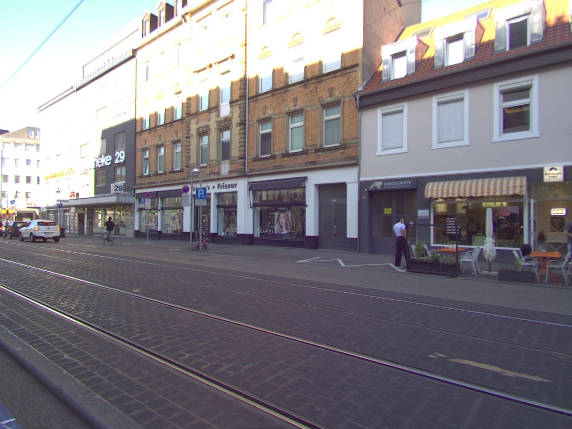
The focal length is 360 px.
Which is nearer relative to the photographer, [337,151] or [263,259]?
[263,259]

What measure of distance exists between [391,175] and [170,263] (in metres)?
10.4

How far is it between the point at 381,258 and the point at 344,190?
449 centimetres

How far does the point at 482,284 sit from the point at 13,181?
259ft

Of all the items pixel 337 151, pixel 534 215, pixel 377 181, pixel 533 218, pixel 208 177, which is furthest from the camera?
pixel 208 177

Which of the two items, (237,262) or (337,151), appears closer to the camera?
(237,262)

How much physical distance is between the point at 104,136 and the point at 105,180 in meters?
4.22

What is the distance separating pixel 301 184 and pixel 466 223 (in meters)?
8.95

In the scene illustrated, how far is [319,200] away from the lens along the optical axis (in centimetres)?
1926

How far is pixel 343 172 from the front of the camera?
18.0 metres

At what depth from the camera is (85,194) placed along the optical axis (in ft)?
119

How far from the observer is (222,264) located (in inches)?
499

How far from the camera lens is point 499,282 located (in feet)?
32.1

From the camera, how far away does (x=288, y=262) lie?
14380 millimetres

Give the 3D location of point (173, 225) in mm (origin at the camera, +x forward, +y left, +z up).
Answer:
(27583, 8885, -856)

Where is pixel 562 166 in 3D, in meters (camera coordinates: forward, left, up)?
(12.47, -9.14, 1.55)

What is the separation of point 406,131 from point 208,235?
14.4m

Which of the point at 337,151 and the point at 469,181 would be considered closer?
the point at 469,181

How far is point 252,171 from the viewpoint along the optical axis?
21.7 meters

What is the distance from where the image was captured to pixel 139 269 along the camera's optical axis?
10072mm

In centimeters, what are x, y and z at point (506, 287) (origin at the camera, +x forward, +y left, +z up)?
(892, -526, -171)

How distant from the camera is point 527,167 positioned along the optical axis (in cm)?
1349

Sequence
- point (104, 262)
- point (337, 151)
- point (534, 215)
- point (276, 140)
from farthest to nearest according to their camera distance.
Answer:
point (276, 140)
point (337, 151)
point (534, 215)
point (104, 262)
